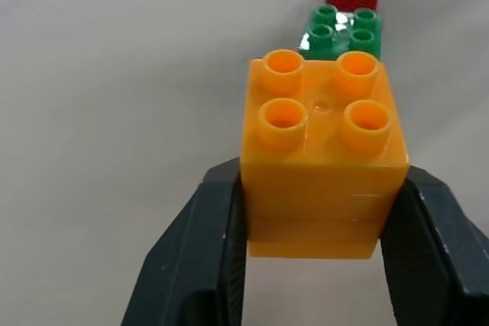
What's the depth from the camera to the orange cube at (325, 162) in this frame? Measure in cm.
about 7.5 centimetres

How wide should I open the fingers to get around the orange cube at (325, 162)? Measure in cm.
about 3.2 centimetres

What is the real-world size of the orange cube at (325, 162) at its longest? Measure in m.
about 0.045 metres

